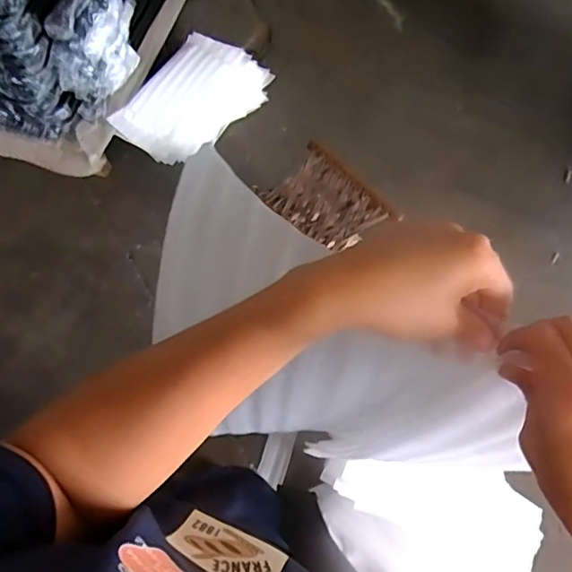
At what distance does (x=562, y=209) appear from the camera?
57.40 inches

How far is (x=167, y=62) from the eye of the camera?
1.504 m

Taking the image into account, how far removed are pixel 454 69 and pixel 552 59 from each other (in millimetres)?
305

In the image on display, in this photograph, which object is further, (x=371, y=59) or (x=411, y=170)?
(x=371, y=59)

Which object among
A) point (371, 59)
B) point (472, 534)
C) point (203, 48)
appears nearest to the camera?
point (472, 534)

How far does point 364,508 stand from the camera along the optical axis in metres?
1.176

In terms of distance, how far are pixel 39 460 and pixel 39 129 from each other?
1290mm

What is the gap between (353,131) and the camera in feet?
5.388

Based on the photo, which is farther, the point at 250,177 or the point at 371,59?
the point at 371,59

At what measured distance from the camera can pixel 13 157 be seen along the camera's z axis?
55.68 inches

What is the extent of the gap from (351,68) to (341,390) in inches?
61.21

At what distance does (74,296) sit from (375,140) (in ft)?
3.195

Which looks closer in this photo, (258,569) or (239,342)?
(239,342)

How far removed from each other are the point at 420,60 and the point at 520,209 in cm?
64.5

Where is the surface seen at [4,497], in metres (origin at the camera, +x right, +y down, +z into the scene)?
(-0.117, 0.087, 0.222)

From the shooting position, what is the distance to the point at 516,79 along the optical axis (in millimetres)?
1737

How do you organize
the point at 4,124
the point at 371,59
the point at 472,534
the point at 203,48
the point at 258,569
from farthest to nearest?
1. the point at 371,59
2. the point at 203,48
3. the point at 4,124
4. the point at 472,534
5. the point at 258,569

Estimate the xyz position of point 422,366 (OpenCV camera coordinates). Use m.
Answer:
(0.087, 0.051, 0.340)

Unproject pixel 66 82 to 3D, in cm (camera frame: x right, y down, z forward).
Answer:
(-52.3, -48.4, 127.7)

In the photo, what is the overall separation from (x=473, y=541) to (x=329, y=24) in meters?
1.535

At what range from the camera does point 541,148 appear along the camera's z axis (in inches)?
64.48

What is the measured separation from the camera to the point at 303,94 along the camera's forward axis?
164.6cm

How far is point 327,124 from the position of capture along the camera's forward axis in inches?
64.59
